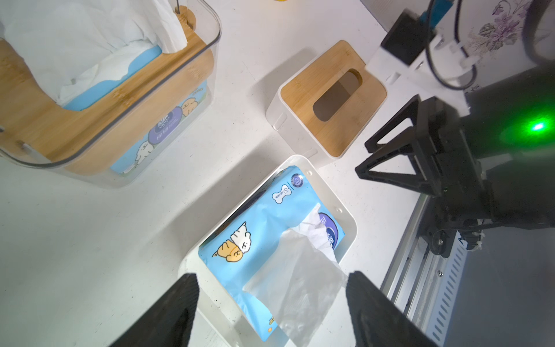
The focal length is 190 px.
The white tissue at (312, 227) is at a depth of 0.208 m.
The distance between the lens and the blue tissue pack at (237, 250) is 0.181 m.
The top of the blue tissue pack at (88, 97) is 0.072 m above the table.
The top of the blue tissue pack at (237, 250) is 0.072 m above the table.
